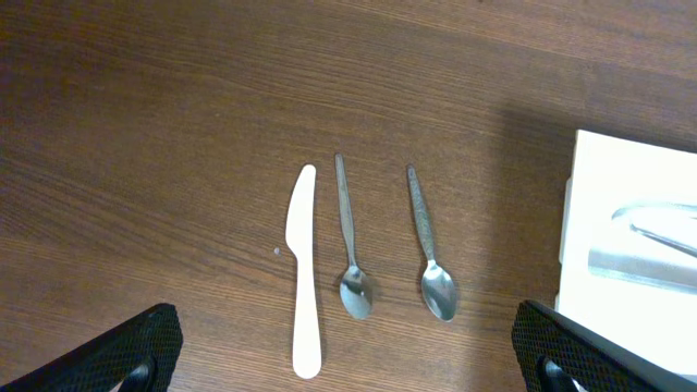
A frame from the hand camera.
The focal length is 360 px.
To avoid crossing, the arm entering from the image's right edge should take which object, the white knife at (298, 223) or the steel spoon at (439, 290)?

the steel spoon

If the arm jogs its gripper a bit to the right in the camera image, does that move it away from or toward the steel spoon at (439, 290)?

toward

